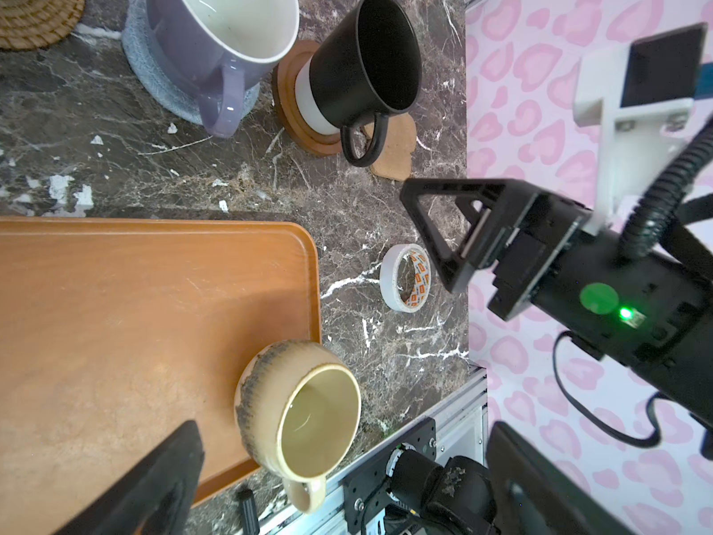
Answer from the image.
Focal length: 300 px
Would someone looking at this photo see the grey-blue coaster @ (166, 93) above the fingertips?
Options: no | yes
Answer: yes
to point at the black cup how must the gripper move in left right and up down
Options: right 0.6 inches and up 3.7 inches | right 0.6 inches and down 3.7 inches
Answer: right 0.6 inches and up 3.7 inches
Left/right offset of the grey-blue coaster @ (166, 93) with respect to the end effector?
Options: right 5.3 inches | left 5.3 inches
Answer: left 5.3 inches
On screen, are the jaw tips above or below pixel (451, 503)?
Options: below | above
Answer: above
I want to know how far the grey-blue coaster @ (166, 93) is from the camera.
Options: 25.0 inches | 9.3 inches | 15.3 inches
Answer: 9.3 inches
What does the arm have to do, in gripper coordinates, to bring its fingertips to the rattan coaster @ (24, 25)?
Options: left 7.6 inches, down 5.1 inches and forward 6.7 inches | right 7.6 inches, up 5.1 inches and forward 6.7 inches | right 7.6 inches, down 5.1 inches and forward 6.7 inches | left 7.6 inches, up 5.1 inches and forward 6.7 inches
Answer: left 7.6 inches, up 5.1 inches and forward 6.7 inches
